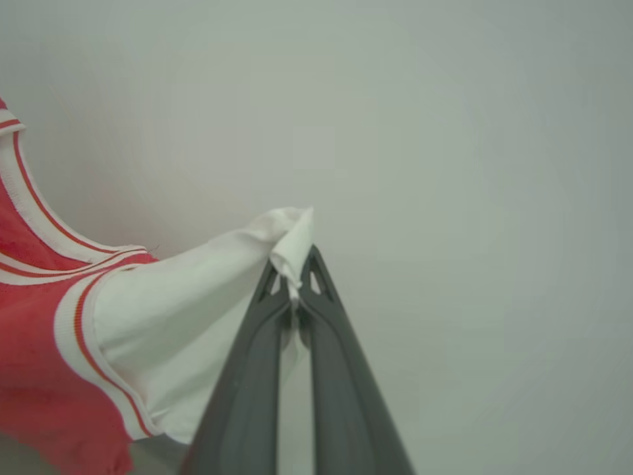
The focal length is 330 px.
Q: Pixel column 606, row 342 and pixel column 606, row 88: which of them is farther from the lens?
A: pixel column 606, row 342
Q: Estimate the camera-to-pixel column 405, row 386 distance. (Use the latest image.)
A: 15.3 inches
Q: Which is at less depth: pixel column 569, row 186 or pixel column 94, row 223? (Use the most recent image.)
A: pixel column 569, row 186
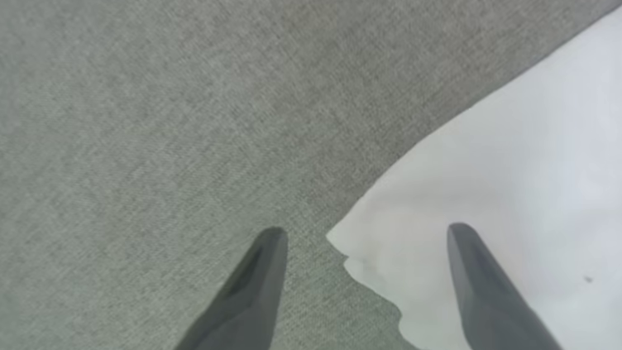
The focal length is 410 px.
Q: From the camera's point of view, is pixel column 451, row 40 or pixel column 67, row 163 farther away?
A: pixel column 67, row 163
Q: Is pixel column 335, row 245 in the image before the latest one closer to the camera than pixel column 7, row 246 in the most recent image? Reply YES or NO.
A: NO
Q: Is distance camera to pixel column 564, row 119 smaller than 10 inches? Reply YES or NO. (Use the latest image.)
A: YES
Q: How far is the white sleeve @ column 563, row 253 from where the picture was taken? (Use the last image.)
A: 4.6 inches
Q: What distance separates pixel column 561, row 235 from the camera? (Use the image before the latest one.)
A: 12.2 inches
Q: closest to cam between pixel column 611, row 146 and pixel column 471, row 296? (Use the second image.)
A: pixel column 471, row 296
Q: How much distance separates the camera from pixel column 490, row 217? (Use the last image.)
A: 4.8 inches
